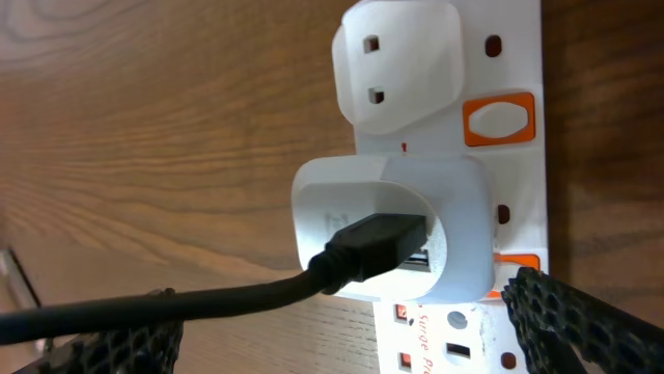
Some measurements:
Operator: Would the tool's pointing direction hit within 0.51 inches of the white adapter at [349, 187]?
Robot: No
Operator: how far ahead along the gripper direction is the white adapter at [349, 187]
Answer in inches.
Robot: Approx. 0.9 inches
